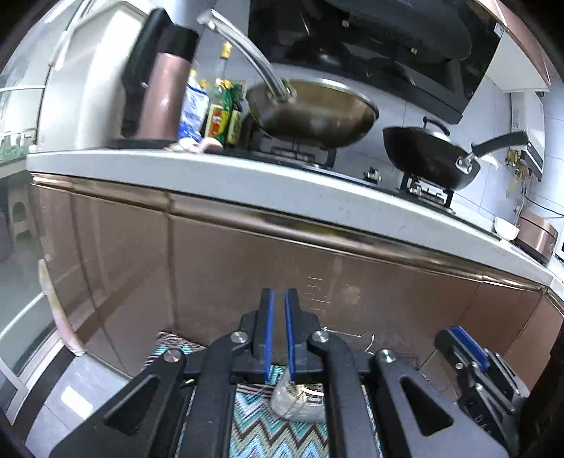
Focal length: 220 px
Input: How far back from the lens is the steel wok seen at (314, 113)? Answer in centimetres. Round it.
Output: 38
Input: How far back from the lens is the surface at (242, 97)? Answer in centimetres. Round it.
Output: 65
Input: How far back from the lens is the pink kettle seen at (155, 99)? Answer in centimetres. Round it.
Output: 27
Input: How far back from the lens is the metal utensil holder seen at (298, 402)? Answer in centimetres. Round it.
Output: 23
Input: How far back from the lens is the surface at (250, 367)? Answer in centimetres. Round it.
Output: 7
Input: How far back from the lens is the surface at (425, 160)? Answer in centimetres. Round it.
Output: 42
